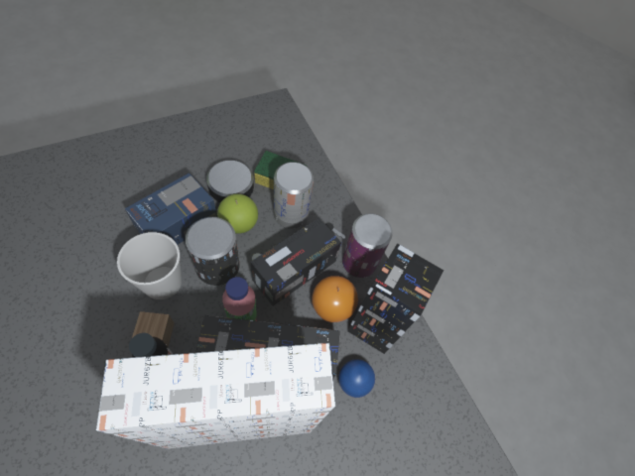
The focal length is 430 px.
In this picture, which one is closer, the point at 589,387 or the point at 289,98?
the point at 289,98

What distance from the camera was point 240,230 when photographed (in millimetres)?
762

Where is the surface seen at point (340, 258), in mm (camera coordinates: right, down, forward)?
(44, 37, 792)

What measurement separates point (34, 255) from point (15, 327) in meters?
0.123

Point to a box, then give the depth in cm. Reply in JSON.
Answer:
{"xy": [395, 298], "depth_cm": 54.1}

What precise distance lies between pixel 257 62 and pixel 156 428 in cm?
190.3

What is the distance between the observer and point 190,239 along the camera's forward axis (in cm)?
66.0

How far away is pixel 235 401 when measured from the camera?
39.1 centimetres

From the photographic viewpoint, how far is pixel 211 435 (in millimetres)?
522

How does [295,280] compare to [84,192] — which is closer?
[295,280]

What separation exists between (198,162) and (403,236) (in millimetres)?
975

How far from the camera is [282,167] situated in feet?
2.386

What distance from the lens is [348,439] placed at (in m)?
0.646

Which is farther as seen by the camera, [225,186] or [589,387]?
[589,387]

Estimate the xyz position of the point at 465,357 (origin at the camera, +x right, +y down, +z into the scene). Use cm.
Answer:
(50.7, 40.8, 143.8)

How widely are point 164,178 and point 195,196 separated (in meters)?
0.131

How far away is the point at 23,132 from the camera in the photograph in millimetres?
1707

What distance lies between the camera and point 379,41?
2199mm

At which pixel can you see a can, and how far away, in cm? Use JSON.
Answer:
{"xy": [366, 245], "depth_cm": 67.2}
